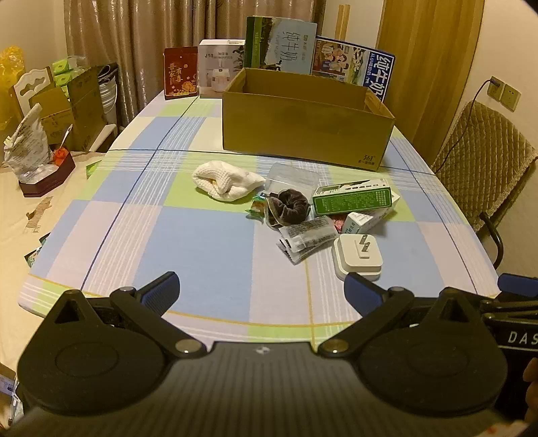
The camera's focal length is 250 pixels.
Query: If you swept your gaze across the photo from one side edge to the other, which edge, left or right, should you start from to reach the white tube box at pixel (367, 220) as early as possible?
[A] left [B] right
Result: B
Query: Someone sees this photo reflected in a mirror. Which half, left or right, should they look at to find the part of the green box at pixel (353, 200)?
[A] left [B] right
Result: A
